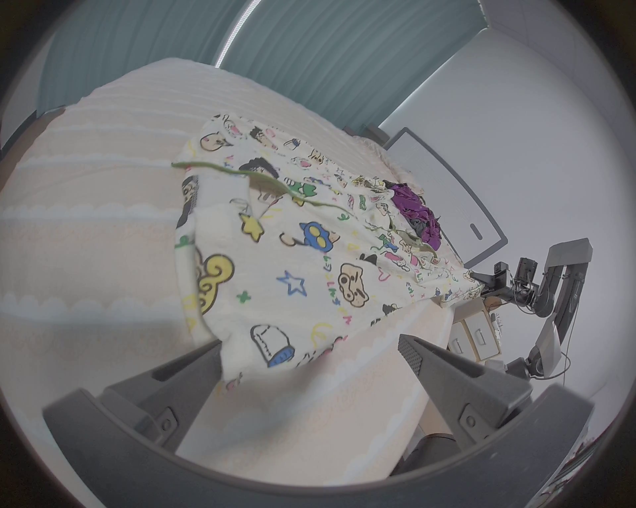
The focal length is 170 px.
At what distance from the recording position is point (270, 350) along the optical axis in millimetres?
88

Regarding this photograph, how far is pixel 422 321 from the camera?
234mm

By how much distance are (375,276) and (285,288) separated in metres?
0.13

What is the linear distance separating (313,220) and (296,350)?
137mm

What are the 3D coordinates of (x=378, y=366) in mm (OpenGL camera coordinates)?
(58, -107, -139)

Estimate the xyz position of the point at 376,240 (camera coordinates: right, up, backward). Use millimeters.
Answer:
(95, 21, -265)

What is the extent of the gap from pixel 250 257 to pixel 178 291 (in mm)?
54

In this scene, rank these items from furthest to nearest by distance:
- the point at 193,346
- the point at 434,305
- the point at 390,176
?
the point at 390,176
the point at 434,305
the point at 193,346

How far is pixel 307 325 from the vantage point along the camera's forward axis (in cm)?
11.7

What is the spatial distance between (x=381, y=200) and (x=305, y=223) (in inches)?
11.23

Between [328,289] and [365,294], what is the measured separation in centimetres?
5.3

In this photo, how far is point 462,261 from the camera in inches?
46.40

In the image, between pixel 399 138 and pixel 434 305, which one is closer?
pixel 434 305

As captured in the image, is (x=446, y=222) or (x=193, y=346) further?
(x=446, y=222)

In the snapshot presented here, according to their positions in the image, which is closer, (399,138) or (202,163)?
(202,163)

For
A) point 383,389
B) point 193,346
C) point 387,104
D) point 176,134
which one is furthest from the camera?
point 387,104

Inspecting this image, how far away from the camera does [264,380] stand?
86 mm

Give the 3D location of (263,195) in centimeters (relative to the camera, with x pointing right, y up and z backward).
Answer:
(-6.4, 6.9, -19.2)

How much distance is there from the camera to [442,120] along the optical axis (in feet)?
3.79

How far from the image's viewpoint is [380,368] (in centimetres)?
13.8

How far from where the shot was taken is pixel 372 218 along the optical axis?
1.057ft

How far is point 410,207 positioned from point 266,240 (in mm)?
628

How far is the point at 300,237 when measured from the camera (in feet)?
0.53
